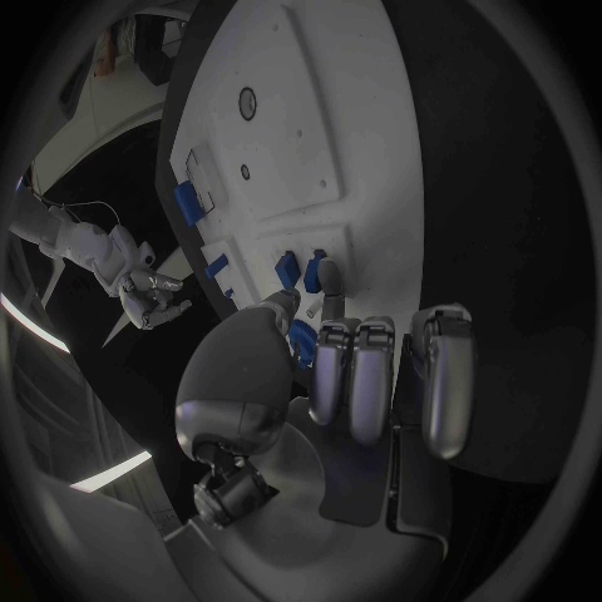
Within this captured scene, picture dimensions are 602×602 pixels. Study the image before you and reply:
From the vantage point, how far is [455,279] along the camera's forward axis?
0.288ft

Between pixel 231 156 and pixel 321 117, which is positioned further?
pixel 231 156

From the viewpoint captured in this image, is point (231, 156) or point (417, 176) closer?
point (417, 176)

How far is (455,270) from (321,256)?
0.10 m

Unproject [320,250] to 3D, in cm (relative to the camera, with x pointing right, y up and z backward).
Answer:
(1.2, 3.4, -13.4)

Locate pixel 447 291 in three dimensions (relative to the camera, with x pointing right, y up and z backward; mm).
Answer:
(101, 6, -96)

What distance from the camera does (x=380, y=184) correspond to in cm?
8.7

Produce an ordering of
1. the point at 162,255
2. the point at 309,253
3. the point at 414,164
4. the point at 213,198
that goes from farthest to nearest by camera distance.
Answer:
1. the point at 162,255
2. the point at 213,198
3. the point at 309,253
4. the point at 414,164

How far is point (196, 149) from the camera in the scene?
147 mm

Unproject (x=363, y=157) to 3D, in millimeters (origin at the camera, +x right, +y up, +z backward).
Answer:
(34, 69, -84)

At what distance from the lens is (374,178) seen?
0.285ft

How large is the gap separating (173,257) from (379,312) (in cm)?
177.3

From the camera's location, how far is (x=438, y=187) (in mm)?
70

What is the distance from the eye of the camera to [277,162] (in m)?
0.11

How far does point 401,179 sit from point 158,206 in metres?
1.73

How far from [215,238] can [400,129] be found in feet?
0.99

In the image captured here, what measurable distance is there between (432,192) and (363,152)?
0.145 ft

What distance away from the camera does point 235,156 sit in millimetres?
131

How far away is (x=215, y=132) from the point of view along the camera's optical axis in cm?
13.7

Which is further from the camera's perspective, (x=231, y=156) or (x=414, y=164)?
(x=231, y=156)

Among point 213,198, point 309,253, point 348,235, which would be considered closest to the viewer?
point 348,235

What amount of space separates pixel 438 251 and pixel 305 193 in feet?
0.32

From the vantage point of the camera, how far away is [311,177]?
10.3cm
